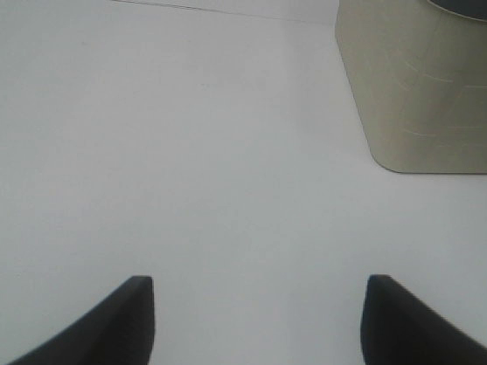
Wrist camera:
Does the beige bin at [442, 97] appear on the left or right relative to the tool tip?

right

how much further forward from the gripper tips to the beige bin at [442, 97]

11.1 inches

